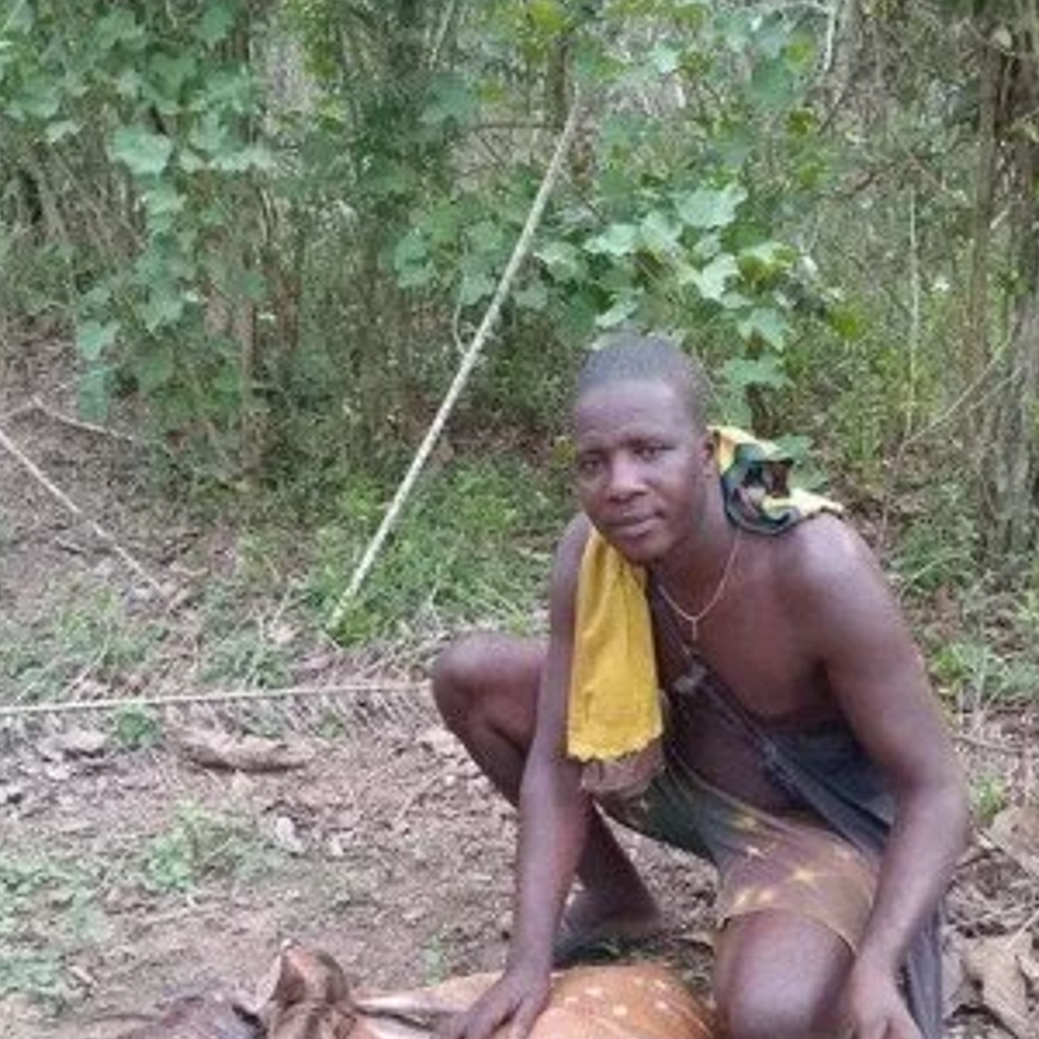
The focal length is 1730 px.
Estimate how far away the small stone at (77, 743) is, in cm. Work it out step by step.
Endpoints: (48, 740), (110, 748)
Real size ≈ 13.0 cm
Size in pixels = √((110 − 48)² + (748 − 740)²) = 63 px
Depth = focal length × real size / size in pixels = 1730 × 13.0 / 63 = 357.0 cm
